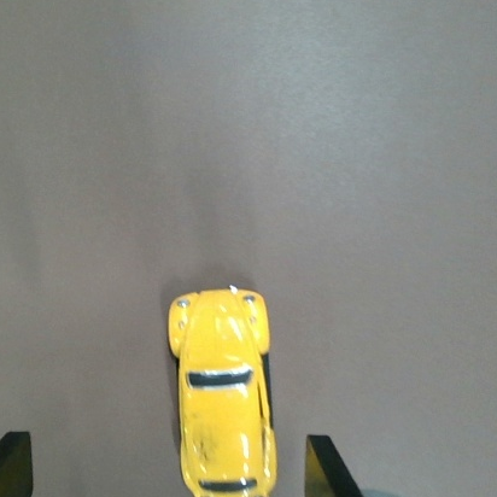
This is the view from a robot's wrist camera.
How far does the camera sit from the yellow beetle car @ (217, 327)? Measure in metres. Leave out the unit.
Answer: 0.202
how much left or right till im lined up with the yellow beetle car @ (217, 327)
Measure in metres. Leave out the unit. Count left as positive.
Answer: -0.017
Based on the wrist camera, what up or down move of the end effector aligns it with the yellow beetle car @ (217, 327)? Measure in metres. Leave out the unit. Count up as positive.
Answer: +0.032
